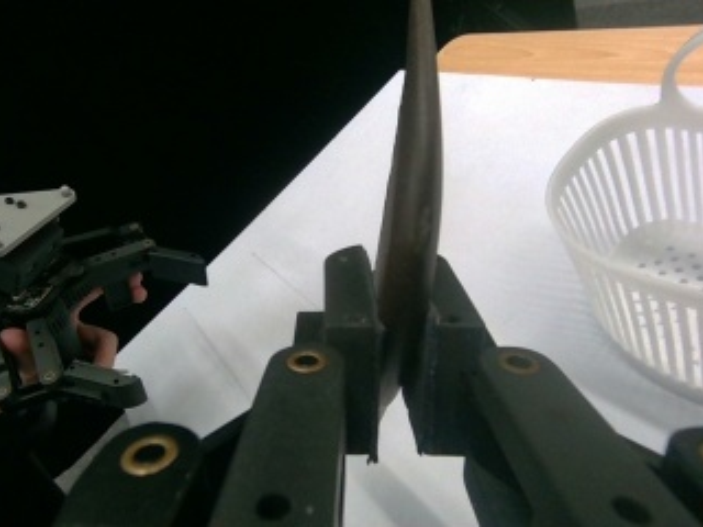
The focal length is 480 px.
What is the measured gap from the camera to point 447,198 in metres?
0.42

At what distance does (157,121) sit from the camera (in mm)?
1026

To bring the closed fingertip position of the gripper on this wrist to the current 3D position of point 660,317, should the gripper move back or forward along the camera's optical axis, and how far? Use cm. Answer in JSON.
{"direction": "forward", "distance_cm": 8.8}

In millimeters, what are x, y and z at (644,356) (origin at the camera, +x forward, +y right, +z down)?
(238, 144, 46)

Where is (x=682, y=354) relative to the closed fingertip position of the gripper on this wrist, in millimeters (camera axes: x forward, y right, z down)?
(104, 142, 34)

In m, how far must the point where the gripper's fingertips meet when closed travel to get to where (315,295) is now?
0.32

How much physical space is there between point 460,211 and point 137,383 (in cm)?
27.3

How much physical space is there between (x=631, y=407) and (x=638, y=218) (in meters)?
0.11

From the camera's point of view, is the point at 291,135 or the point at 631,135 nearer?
the point at 631,135

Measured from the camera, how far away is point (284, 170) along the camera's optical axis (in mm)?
1257

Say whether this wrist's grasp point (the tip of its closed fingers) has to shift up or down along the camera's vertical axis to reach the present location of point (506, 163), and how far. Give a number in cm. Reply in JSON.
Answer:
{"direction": "up", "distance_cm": 9.0}

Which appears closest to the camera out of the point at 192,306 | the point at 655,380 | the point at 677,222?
the point at 655,380

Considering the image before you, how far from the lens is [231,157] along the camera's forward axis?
115.6 centimetres

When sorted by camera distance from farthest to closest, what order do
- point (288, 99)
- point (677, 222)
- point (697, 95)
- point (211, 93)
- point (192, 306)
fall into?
point (288, 99), point (211, 93), point (192, 306), point (697, 95), point (677, 222)

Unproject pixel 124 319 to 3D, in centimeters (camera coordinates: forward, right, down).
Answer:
(114.4, -55.4, 13.6)

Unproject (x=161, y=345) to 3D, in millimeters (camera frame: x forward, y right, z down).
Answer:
(499, -202, 87)

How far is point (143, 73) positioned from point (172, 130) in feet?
0.42

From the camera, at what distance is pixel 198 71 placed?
1.05 metres

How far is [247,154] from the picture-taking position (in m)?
1.18

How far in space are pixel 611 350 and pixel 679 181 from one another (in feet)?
0.32

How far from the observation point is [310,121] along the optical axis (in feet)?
4.14

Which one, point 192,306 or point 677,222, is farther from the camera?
point 192,306

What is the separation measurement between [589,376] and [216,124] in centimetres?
103.0

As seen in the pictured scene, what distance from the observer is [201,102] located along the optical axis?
1.07m

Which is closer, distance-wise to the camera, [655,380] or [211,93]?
[655,380]

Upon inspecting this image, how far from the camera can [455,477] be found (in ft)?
0.88

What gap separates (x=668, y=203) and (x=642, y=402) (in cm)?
11.3
